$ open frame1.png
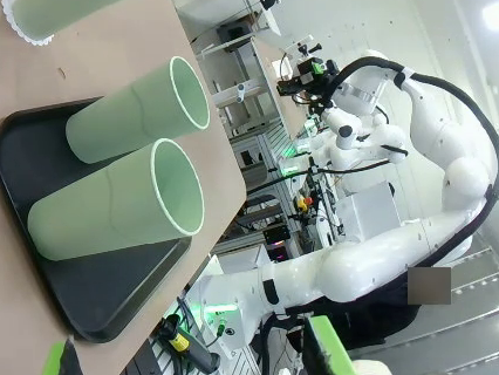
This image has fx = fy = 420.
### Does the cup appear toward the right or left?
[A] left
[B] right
A

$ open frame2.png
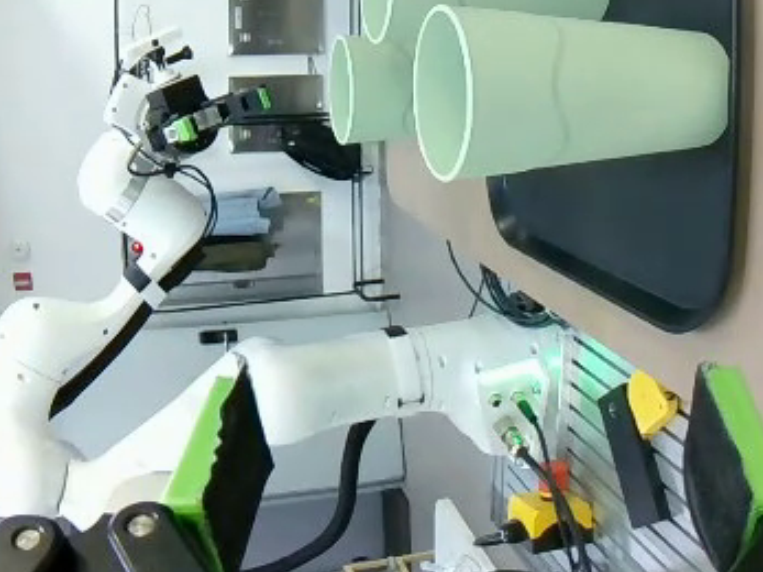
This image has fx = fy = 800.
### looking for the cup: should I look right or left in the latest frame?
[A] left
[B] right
B

